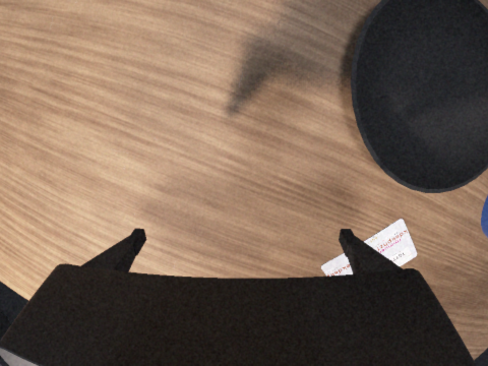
Relative to the end effector, the bowl at pixel <433, 90> falls on the right.
To be aimed dead at the bowl at pixel <433, 90>, I should move in my camera view up.
Compared with the jaws, the card at pixel <384, 242> is off to the right.
